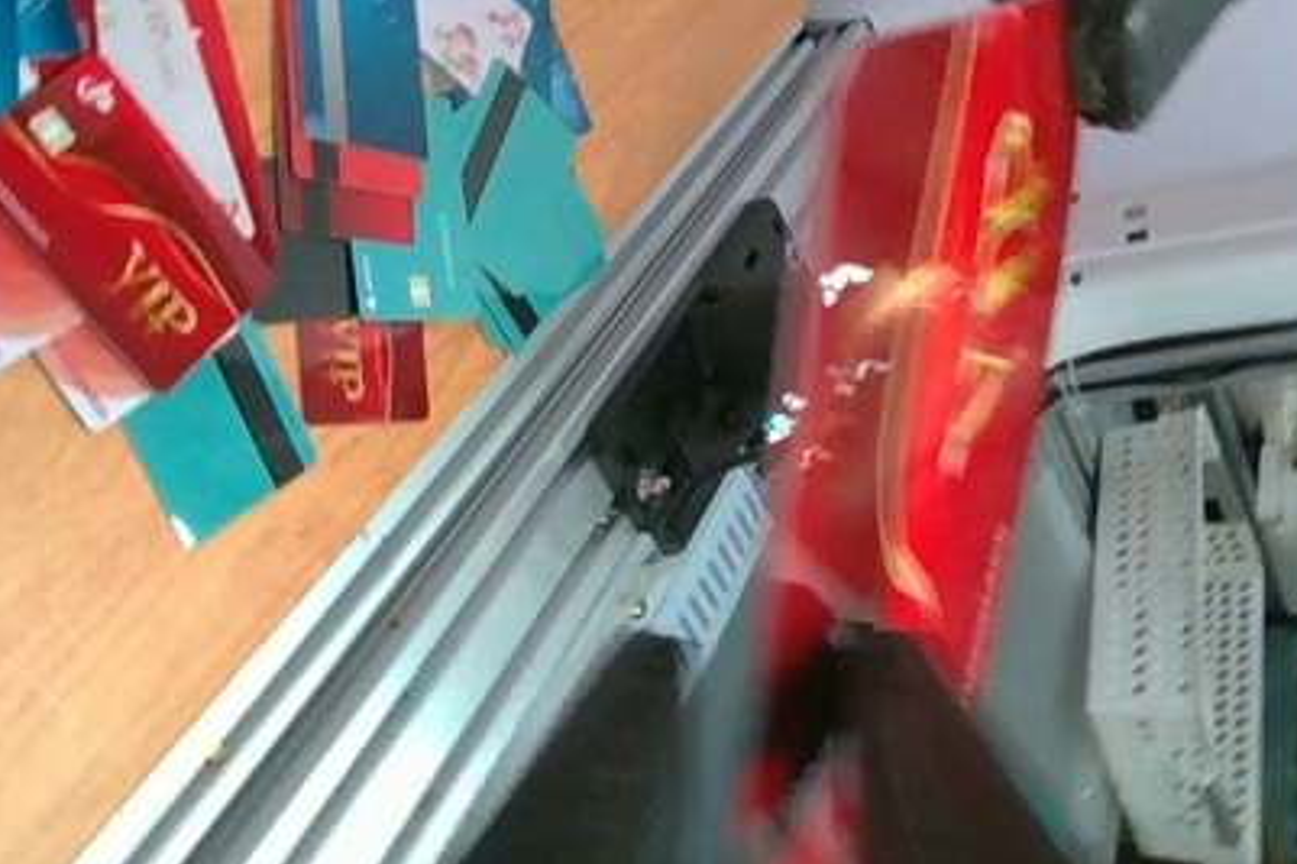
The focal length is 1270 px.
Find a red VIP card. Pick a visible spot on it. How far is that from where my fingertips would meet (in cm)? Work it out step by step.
Where the fingertips would meet: at (768, 695), depth: about 9.5 cm
Red VIP card: at (357, 367), depth: about 42.3 cm
Forward = object depth - fingertip depth = 42.3 - 9.5 = 32.8 cm
Right of the fingertips: about -13.5 cm
Down from the fingertips: about 0.7 cm
Straight-line distance = sqrt(forward^2 + right^2 + down^2) = sqrt(32.8^2 + (-13.5)^2 + 0.7^2) = 35.5 cm
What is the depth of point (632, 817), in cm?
6.6
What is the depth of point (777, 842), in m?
0.09
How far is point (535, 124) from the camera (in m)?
0.52
